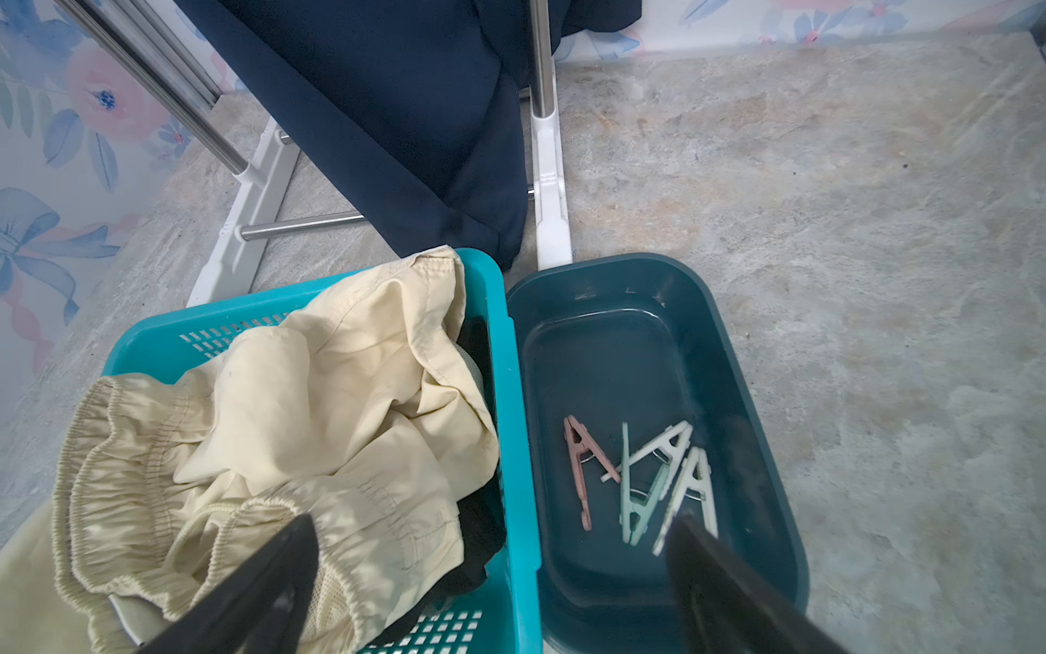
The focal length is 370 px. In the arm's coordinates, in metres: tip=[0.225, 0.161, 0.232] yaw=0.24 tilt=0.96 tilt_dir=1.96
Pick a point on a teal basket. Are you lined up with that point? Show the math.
Teal basket: at (486, 294)
Going straight down, the gripper lands at: (561, 535)
Error right in the image ≈ -0.039 m
Error up in the image ≈ 0.148 m
Image right, in the arm's axes = (cos(yaw), sin(yaw)) = (cos(0.24), sin(0.24)) = (0.971, 0.238)
Image up, in the arm's axes = (-sin(yaw), cos(yaw)) = (-0.238, 0.971)
Move = error right * image right + error up * image up = -0.039 * (0.971, 0.238) + 0.148 * (-0.238, 0.971) = (-0.073, 0.134) m
New position = tip + move = (0.225, 0.161) + (-0.073, 0.134) = (0.152, 0.295) m
Length of the move = sqrt((-0.073)^2 + 0.134^2) = 0.153 m
Lined up (within 0.02 m)? 0.153 >= 0.02, so no
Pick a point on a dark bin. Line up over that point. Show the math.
Dark bin: at (703, 360)
Going straight down, the gripper lands at: (561, 535)
Error right in the image ≈ 0.120 m
Error up in the image ≈ 0.114 m
Image right, in the arm's axes = (cos(yaw), sin(yaw)) = (cos(0.24), sin(0.24)) = (0.971, 0.238)
Image up, in the arm's axes = (-sin(yaw), cos(yaw)) = (-0.238, 0.971)
Move = error right * image right + error up * image up = 0.120 * (0.971, 0.238) + 0.114 * (-0.238, 0.971) = (0.089, 0.139) m
New position = tip + move = (0.225, 0.161) + (0.089, 0.139) = (0.314, 0.300) m
Length of the move = sqrt(0.089^2 + 0.139^2) = 0.165 m
Lined up already (within 0.02 m)? 0.165 >= 0.02, so no
